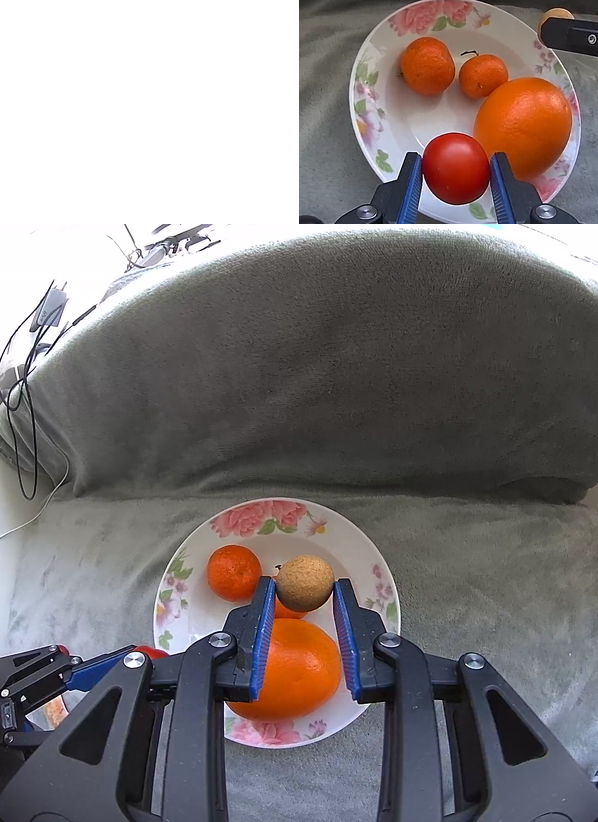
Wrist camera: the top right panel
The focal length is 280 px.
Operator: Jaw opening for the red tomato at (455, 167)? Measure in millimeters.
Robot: approx. 28 millimeters
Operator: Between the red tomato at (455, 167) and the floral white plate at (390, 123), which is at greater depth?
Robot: the floral white plate
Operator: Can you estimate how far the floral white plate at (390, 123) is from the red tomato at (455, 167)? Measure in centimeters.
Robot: approx. 7.9 centimeters
